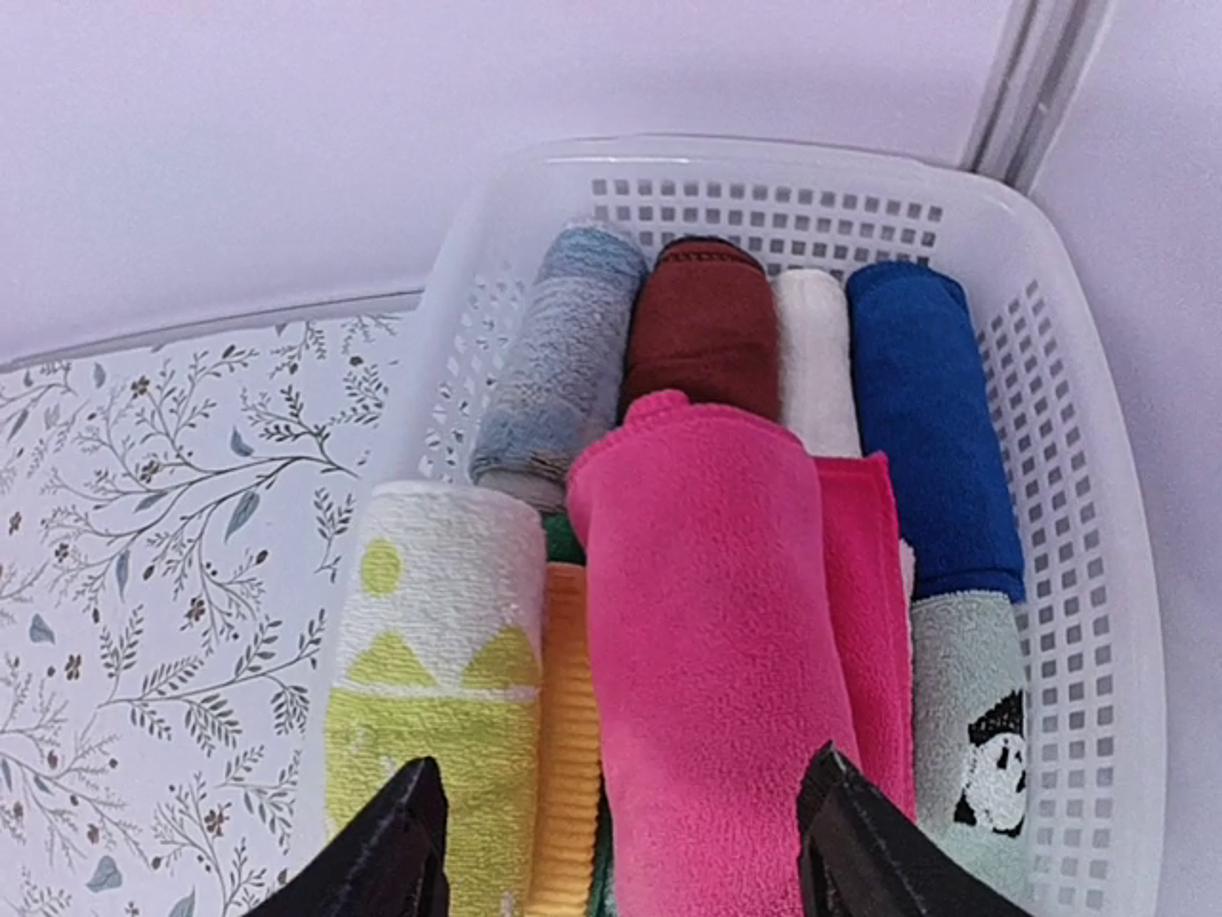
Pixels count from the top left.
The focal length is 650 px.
(1) Which border of the frame, left or right, lies nearest the white basket at x=1098, y=574?
Solution: right
(2) To set a sponge in the same half of the image as the part of the blue towel at x=927, y=411, should the robot put it in the left or right half?
Solution: right
